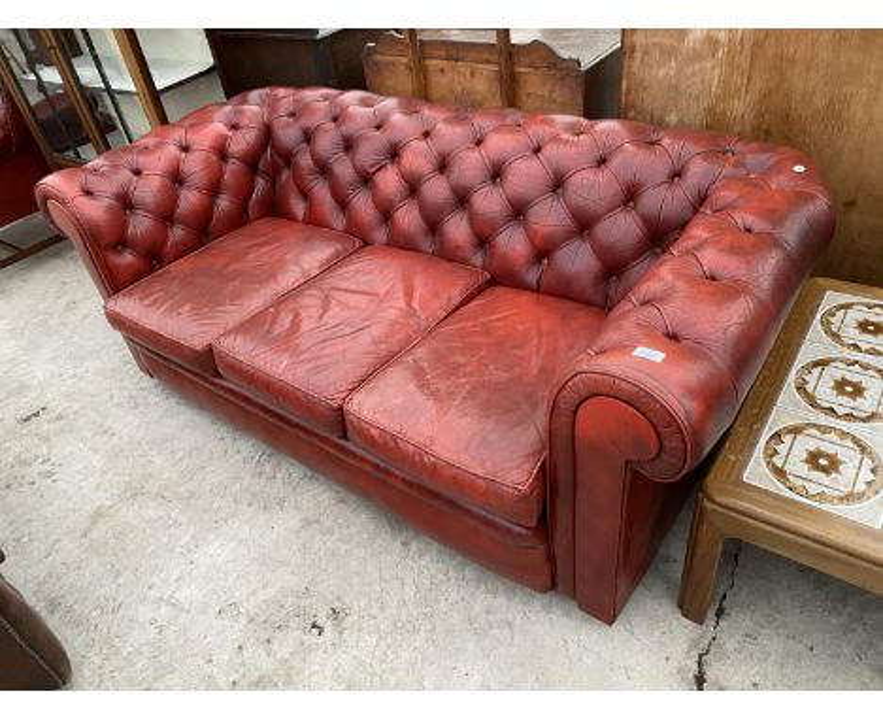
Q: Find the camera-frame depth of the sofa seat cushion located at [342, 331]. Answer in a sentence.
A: The range from the camera to the sofa seat cushion located at [342, 331] is 2.10 m.
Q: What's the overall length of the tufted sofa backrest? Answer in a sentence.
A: The physical length of the tufted sofa backrest comes to roughly 1.87 m.
